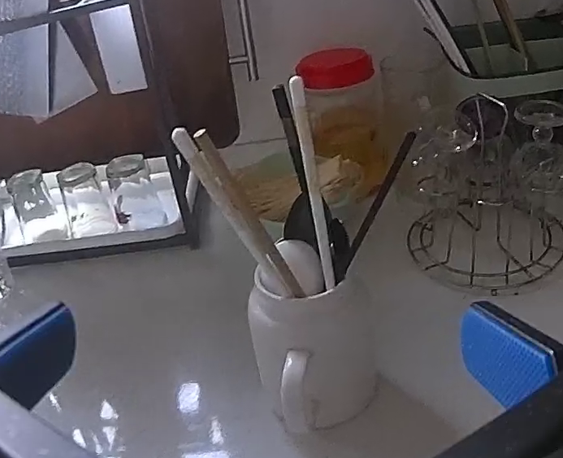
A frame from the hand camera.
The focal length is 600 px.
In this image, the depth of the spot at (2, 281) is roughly 64 cm.
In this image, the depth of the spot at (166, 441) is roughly 45 cm.
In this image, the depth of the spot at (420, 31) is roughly 70 cm.
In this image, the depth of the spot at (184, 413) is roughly 48 cm.
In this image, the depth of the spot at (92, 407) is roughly 49 cm.
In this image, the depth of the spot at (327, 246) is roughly 38 cm.
